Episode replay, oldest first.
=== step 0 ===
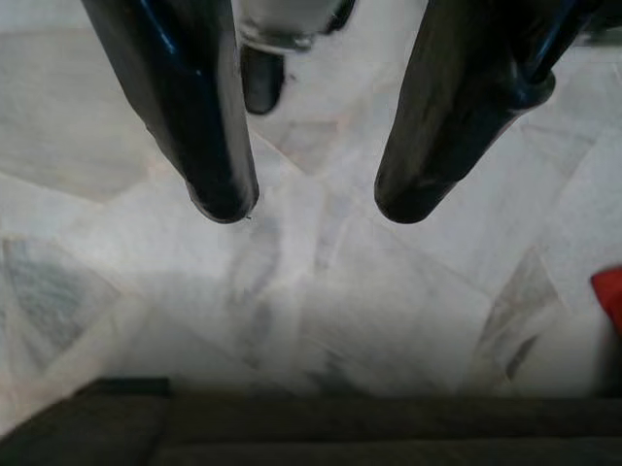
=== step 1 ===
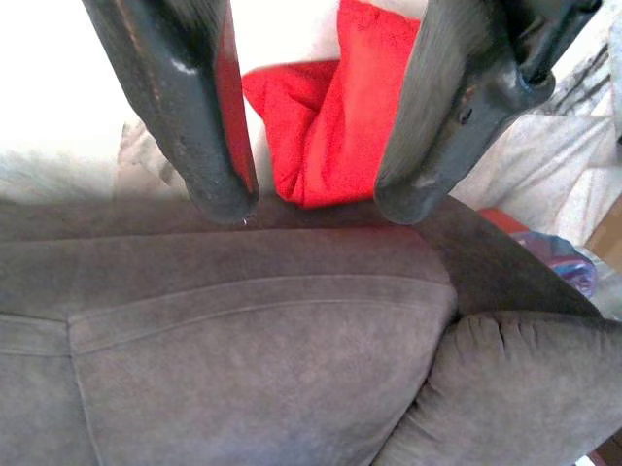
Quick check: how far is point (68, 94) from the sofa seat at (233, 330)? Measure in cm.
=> 49.5 centimetres
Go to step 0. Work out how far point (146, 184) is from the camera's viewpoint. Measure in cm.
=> 59.7 centimetres
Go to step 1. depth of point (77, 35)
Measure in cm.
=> 58.7 centimetres
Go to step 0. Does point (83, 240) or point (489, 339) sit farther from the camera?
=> point (489, 339)
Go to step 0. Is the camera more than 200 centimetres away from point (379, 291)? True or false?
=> false
